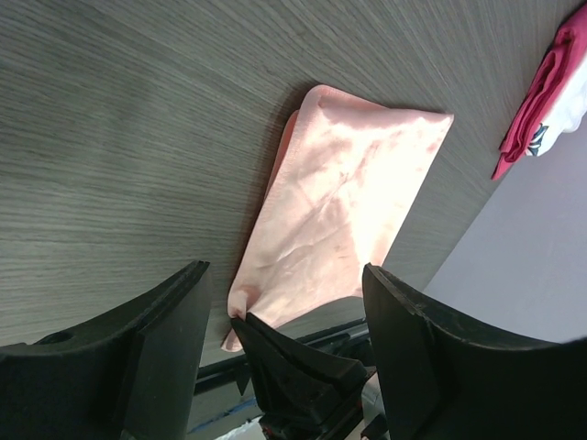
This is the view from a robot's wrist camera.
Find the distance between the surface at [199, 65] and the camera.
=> approx. 16.7 cm
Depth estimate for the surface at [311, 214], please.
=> approx. 29.5 cm
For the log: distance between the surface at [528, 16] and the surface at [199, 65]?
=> approx. 41.1 cm
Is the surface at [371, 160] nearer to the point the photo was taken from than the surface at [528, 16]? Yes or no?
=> yes
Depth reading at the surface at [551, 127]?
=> approx. 60.6 cm
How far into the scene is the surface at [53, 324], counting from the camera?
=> approx. 19.1 cm
